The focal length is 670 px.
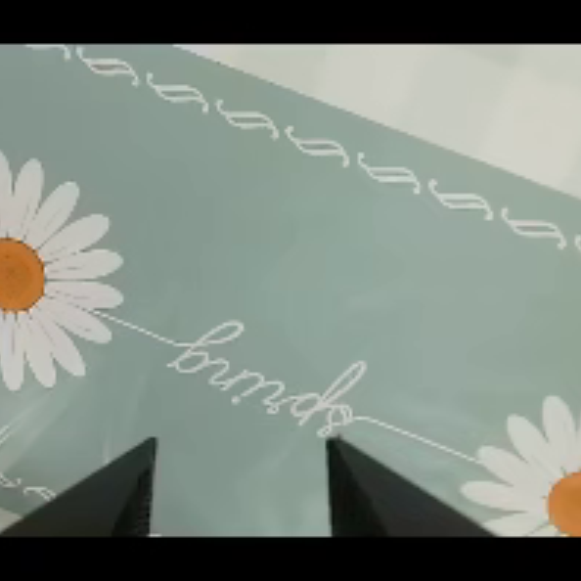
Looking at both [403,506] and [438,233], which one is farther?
[438,233]

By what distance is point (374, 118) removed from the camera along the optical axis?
0.315 metres

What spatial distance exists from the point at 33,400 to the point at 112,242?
0.100m

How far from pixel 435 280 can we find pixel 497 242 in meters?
0.032

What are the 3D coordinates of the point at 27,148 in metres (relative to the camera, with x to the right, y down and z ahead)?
(-0.130, -0.071, 0.329)

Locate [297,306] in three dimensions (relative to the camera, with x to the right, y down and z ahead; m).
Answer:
(0.004, 0.008, 0.335)

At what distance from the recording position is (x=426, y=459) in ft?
1.138

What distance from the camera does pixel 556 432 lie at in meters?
0.340

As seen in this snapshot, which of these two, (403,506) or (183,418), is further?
(183,418)

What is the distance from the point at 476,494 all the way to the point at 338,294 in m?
0.126

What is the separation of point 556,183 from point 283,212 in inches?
4.83

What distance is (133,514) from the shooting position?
159 mm

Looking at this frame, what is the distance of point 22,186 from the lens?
333 mm

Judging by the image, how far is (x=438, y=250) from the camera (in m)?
0.325

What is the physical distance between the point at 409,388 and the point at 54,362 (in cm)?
18.6

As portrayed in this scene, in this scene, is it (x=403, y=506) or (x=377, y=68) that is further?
(x=377, y=68)

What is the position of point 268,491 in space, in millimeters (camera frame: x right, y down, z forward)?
(-12, 108, 356)

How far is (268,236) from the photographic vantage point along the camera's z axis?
0.329 metres

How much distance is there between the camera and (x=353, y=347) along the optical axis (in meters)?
0.337

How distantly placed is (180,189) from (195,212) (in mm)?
13

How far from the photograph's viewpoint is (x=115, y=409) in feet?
1.155
